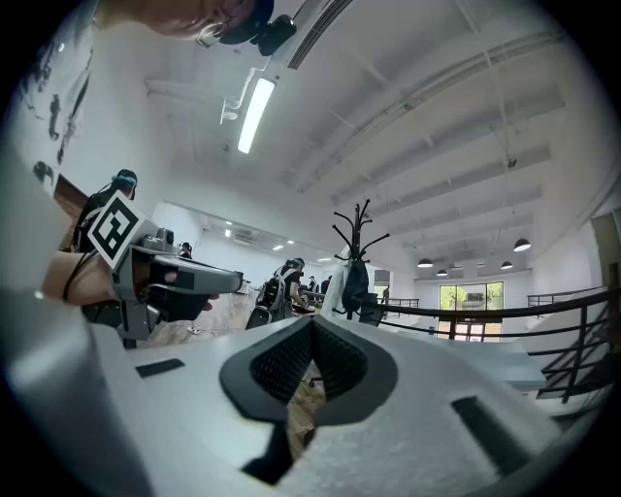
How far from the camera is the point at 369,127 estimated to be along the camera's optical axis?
1.736 metres

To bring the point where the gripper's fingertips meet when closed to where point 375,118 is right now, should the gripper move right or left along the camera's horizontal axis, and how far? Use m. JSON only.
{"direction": "right", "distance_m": 0.929}

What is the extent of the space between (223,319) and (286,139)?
408.4 centimetres

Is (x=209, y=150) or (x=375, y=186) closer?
(x=209, y=150)

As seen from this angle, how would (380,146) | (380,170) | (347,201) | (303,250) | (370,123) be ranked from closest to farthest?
(370,123), (380,146), (380,170), (347,201), (303,250)

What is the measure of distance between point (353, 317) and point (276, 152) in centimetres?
302.9

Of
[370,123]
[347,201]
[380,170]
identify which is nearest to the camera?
[370,123]

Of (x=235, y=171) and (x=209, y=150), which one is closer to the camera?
(x=209, y=150)

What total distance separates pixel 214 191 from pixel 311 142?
2245 mm

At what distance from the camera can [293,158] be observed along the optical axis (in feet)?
8.893

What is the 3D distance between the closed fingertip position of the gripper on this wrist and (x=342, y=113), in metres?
2.568

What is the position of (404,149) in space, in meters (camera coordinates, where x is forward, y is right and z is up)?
(2.129, 1.689, 1.747)

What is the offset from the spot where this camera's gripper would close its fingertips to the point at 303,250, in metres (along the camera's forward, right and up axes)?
(5.783, -0.329, -0.160)

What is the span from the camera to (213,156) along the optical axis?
97.88 inches

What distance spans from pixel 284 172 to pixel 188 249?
3053 mm

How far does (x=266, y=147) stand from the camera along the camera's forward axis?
7.960 ft

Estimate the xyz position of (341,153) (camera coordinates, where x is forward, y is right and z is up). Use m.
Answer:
(2.343, 0.527, 1.642)

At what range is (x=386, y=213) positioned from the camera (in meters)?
3.987

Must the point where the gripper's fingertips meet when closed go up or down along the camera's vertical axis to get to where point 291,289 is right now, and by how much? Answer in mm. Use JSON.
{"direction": "down", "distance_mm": 476}

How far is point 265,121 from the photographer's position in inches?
74.52

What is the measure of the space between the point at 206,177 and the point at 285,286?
2947 millimetres

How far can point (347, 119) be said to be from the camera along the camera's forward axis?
1.759m

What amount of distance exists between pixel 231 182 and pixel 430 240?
6.672 metres

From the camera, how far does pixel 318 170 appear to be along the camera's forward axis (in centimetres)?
291.0

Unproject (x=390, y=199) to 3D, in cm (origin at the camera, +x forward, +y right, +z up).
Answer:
(364.6, 217.1, 127.0)

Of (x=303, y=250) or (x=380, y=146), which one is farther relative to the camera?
(x=303, y=250)

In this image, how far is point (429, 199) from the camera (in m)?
3.156
